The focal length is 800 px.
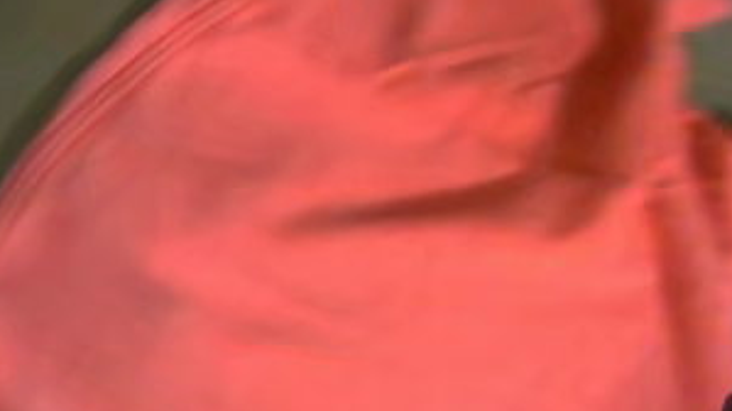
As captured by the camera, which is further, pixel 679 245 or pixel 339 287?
pixel 679 245

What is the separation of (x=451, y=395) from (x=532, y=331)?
41 mm

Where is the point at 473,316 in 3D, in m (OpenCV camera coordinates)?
(0.040, 0.041, 0.303)

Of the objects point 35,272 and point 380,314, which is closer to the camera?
point 35,272

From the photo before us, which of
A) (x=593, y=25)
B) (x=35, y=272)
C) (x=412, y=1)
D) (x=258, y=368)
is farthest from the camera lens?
(x=593, y=25)

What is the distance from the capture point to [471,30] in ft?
1.037

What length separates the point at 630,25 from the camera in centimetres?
34.2

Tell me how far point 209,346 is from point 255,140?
7.3 cm

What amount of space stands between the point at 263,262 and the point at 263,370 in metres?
0.037

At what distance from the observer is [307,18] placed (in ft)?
0.962

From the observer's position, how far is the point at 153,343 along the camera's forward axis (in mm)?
263

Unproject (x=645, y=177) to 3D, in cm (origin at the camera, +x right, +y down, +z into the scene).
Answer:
(11.6, -1.2, 33.6)

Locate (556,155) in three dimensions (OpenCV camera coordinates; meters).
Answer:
(0.077, -0.021, 0.323)

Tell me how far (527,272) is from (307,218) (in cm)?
9.0

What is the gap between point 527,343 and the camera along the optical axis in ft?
1.015

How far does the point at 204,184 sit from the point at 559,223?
141mm

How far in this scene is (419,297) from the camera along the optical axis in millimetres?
297

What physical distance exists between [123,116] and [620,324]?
0.208 m

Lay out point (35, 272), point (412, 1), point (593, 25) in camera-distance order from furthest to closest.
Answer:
point (593, 25) > point (412, 1) > point (35, 272)

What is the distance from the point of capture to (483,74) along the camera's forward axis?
31.6 centimetres

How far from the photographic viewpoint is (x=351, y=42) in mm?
298

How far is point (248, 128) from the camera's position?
281 mm

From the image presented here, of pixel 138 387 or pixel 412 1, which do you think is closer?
pixel 138 387
